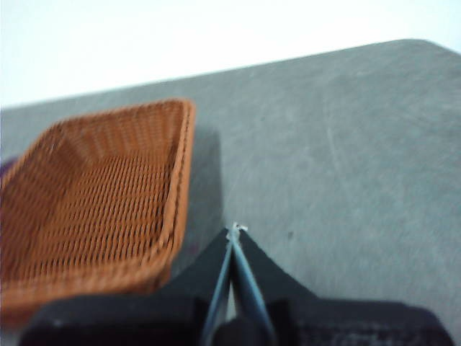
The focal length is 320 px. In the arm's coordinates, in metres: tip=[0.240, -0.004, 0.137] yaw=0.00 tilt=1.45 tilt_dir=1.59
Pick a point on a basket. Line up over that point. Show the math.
Basket: at (94, 209)
Going straight down, the gripper lands: below the picture
Offset right in the picture ~ -0.169 m
Offset up in the picture ~ 0.195 m
Picture right, in the arm's axes = (cos(yaw), sin(yaw)) = (cos(0.00), sin(0.00)) = (1.000, 0.000)
Picture up, in the arm's axes = (-sin(yaw), cos(yaw)) = (0.000, 1.000)
Move = offset right * picture right + offset up * picture up = -0.169 * (1.000, 0.000) + 0.195 * (0.000, 1.000) = (-0.169, 0.195) m
Goal = tip + move = (0.240, -0.004) + (-0.169, 0.195) = (0.071, 0.191) m
Distance to move = sqrt((-0.169)**2 + 0.195**2) = 0.258 m
Already lined up (within 0.02 m)? 0.258 >= 0.02, so no
